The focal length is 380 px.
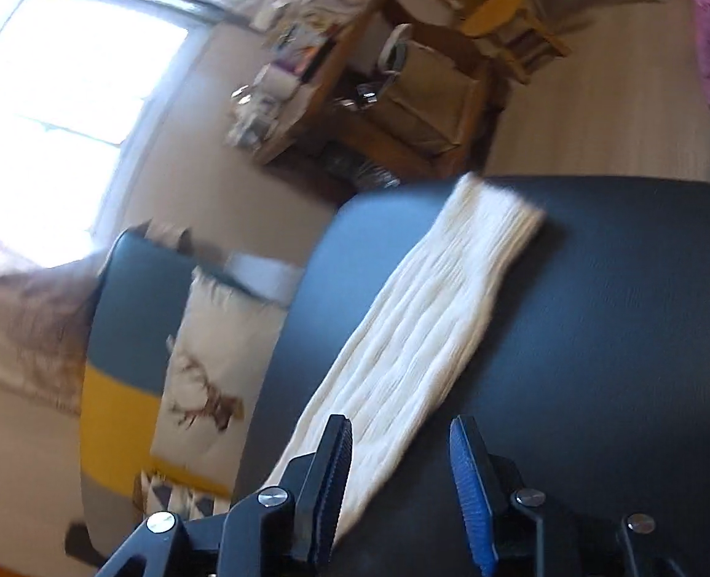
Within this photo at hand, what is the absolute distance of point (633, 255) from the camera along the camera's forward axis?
138mm

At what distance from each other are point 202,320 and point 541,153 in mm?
946

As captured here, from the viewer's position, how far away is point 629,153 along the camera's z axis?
2.061 ft

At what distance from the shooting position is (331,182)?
4.389 ft

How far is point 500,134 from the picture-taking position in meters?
1.009

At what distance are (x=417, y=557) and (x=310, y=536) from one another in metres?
0.143

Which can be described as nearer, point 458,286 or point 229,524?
point 229,524

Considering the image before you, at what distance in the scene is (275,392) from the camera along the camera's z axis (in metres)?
0.434

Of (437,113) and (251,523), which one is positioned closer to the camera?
(251,523)

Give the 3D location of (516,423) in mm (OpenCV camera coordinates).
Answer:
(77, 64, 160)

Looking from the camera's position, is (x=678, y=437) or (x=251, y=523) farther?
(x=678, y=437)

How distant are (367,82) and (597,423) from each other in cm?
101.4

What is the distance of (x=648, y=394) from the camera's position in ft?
0.358

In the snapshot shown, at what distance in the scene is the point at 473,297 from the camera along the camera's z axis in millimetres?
201

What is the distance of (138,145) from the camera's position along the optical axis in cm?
110.5

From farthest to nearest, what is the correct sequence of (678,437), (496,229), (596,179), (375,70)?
1. (375,70)
2. (496,229)
3. (596,179)
4. (678,437)

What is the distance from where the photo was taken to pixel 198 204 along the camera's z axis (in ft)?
3.939

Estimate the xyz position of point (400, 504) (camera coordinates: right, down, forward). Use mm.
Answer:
(24, 123, 190)

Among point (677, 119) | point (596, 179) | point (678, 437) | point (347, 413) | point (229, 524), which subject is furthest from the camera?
point (677, 119)

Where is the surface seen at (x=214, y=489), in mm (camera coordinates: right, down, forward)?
(-430, 572, 939)

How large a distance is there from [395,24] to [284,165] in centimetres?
62.7

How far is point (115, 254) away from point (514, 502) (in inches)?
44.62

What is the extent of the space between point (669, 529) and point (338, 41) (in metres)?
1.007
